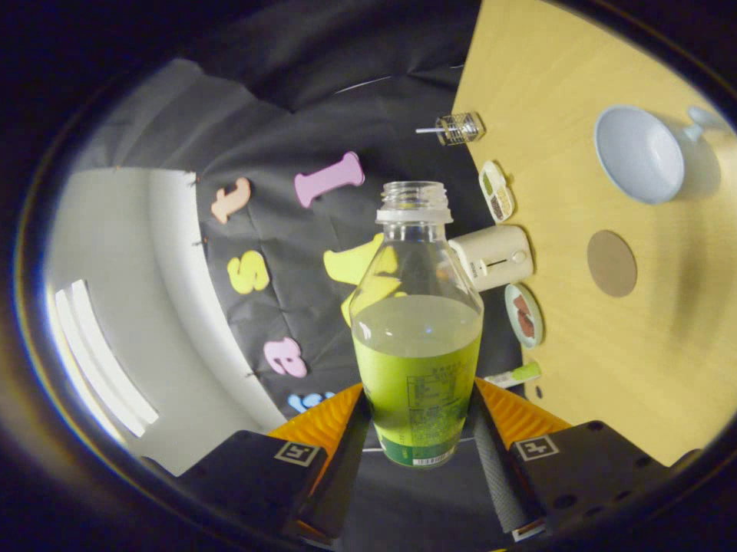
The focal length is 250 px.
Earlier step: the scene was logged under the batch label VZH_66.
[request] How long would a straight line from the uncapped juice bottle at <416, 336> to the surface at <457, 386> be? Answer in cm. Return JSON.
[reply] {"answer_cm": 3.9}
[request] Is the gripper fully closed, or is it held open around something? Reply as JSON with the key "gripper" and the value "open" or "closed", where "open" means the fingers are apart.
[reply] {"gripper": "open"}
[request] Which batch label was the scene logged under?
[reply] The scene was logged under the batch label VZH_66.
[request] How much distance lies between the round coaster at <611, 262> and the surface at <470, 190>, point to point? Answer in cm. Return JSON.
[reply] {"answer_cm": 58.8}
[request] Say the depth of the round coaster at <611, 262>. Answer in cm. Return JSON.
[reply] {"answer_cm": 21.5}
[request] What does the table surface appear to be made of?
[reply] Light-coloured wood
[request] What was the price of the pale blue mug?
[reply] Can't tell from the photo.
